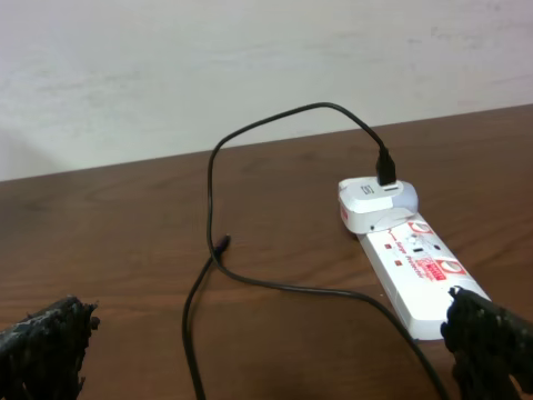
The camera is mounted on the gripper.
Compared with the white adapter at (373, 203), does the power strip at (420, 267) have more room between it and the photo's top edge?
Answer: Yes
If horizontal pixel positions are counted from the image's right edge, is the power strip at (420, 267)'s value smaller or larger than the gripper's?
Answer: Smaller
Suppose the image is cut in two down the middle and only the right piece is saved. Is the white adapter at (373, 203) in the saved piece?
Answer: Yes
